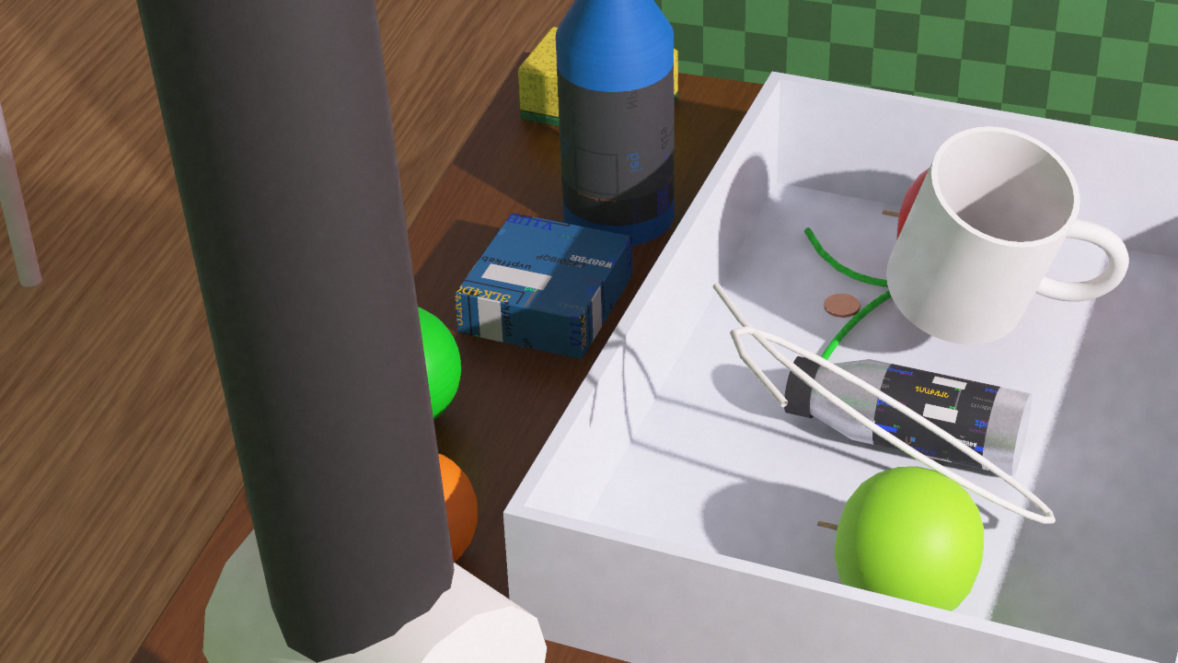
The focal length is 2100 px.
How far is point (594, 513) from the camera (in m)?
1.04
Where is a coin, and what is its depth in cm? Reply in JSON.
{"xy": [841, 305], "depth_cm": 116.2}
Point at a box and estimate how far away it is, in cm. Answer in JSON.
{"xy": [545, 285], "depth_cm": 114.4}
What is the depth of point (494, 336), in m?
1.15
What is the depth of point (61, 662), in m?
2.21
